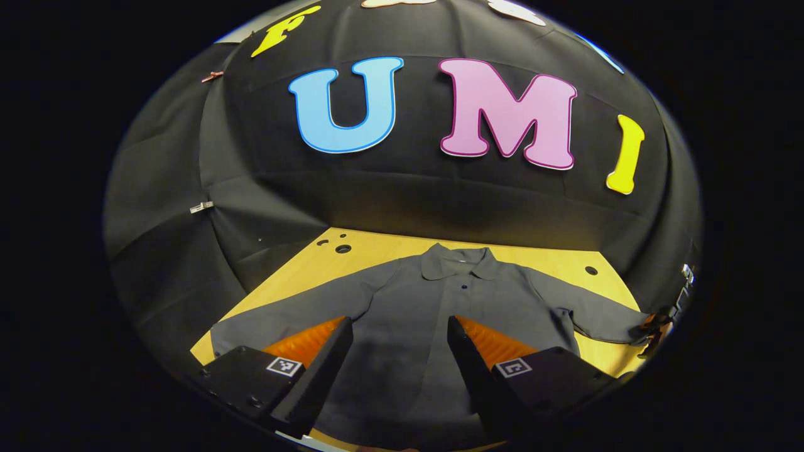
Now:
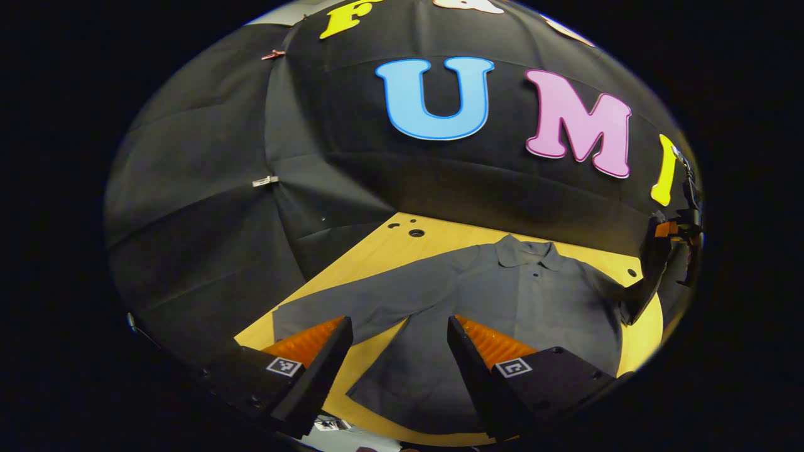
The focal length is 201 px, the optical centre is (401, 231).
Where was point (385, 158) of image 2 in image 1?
[304, 175]
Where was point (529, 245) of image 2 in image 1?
[462, 252]
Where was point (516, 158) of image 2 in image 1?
[433, 162]
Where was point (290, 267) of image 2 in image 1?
[236, 289]
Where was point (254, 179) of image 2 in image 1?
[190, 206]
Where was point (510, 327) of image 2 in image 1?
[425, 349]
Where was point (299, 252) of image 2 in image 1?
[241, 273]
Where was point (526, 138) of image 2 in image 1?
[440, 138]
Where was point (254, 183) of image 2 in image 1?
[191, 210]
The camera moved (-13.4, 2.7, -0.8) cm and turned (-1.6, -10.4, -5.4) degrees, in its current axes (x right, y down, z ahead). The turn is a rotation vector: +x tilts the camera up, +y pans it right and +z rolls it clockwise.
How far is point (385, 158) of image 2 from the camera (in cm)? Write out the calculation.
Match in image 1: (304, 175)
Lens distortion: too large to triangulate
Depth ≈ 63.3 cm
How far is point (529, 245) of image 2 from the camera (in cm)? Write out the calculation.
Match in image 1: (462, 252)
Lens distortion: too large to triangulate
Depth ≈ 54.8 cm
